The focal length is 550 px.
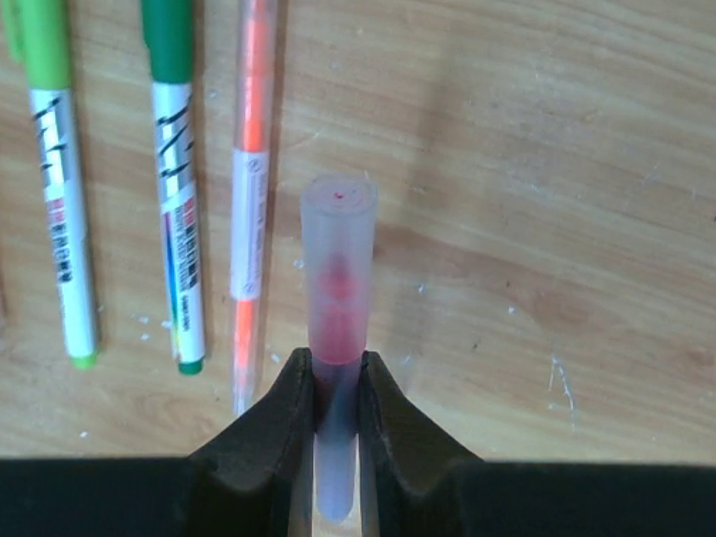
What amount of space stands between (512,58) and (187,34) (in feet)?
0.27

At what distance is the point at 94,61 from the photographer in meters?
0.15

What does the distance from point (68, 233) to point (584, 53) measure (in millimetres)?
154

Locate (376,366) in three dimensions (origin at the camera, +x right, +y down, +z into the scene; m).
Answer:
(0.004, 0.023, 0.129)

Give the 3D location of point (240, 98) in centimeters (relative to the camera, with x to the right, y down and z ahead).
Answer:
(-3.1, -4.4, 14.5)

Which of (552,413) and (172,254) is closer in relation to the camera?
(172,254)

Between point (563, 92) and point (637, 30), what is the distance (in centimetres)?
2.1

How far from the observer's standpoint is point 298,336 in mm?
190

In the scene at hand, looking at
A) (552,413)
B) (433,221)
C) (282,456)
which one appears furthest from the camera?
(552,413)

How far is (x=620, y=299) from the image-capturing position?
17.1 cm

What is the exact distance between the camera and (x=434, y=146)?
0.15 meters

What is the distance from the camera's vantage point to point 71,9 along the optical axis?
0.15m

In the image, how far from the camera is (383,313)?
0.18m

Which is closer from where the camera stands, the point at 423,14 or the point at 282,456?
the point at 282,456

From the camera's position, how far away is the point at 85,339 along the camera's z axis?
0.19m

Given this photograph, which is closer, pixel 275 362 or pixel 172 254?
pixel 172 254

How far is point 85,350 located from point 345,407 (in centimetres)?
11.7

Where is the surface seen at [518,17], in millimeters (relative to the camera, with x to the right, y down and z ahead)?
(39, -61, 137)

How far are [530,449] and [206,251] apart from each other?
138 millimetres

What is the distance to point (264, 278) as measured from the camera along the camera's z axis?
18.0 cm

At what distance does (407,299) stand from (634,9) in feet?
0.32

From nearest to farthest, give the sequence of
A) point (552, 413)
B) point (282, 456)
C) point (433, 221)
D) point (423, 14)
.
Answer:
point (282, 456) < point (423, 14) < point (433, 221) < point (552, 413)

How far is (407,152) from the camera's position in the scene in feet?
0.51
